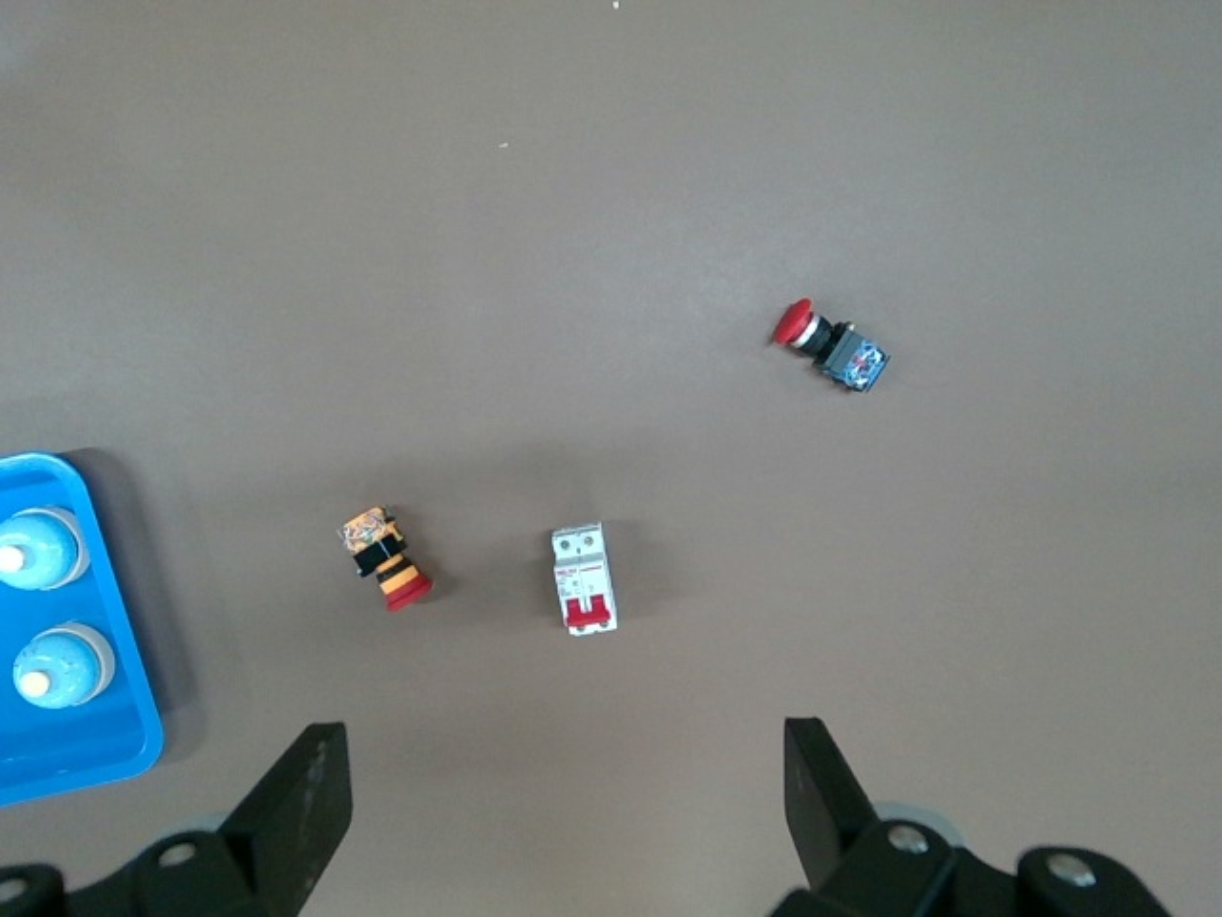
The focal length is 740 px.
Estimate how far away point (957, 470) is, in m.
0.574
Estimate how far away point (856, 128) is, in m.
0.539
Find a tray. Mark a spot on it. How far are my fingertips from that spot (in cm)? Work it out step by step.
Where the fingertips would meet: at (566, 730), depth ≈ 16.4 cm
Tray: at (77, 767), depth ≈ 58.3 cm
Ahead = object depth − fingertip depth = 58.3 − 16.4 = 41.9 cm
Right of the fingertips ≈ -41.8 cm
Down from the fingertips ≈ 18.4 cm
Total distance = √(ahead² + right² + down²) = √(41.9² + (-41.8)² + 18.4²) = 62.0 cm
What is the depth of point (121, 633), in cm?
56.1
